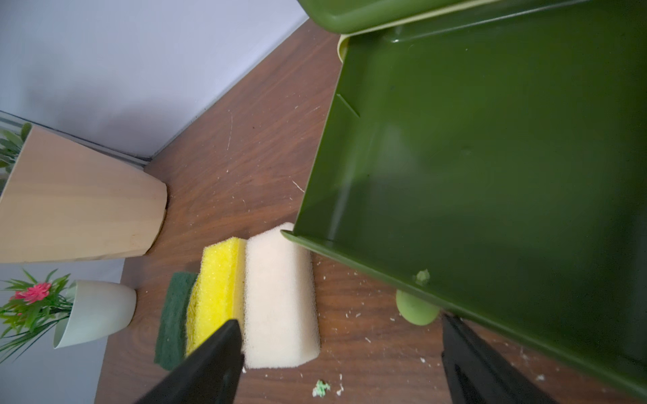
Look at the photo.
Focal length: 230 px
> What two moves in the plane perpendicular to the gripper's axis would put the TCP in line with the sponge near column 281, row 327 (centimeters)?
left: 4.4 and down: 9.1
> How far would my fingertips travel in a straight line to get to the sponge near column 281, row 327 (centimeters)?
12.1
